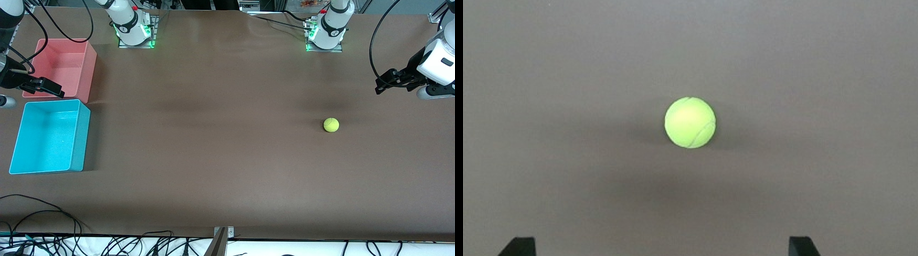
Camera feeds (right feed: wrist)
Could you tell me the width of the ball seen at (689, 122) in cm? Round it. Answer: Around 7 centimetres.
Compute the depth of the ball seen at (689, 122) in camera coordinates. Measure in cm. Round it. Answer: Around 54 centimetres.
